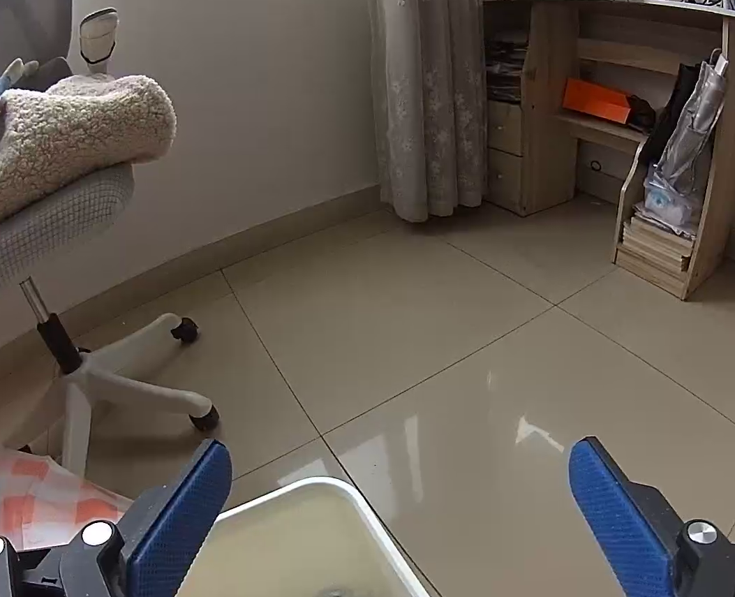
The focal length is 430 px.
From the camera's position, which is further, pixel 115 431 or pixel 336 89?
pixel 336 89

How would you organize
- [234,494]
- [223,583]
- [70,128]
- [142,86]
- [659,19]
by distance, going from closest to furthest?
1. [223,583]
2. [70,128]
3. [142,86]
4. [234,494]
5. [659,19]

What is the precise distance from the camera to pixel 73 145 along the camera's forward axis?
0.401m

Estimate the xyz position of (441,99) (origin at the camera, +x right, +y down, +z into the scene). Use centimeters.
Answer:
(19.2, -54.6, 107.6)

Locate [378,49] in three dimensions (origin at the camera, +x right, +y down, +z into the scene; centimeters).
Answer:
(1.8, -69.0, 104.9)

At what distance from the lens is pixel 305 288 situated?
112.3 cm

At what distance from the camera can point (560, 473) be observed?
582 millimetres

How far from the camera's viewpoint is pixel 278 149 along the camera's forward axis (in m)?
1.237

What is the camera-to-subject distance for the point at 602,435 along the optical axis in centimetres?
62.0

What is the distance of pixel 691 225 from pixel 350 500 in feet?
3.219

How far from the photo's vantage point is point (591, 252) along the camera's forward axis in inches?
43.18

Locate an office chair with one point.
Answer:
(19,220)

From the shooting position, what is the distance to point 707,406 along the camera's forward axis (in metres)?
0.604

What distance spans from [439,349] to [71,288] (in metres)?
1.067

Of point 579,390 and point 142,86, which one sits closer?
point 142,86

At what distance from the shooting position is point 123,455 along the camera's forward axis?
71.1 cm

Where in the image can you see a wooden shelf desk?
(648, 115)

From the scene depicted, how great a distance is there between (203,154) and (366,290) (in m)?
0.620

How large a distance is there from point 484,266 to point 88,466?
3.453 ft
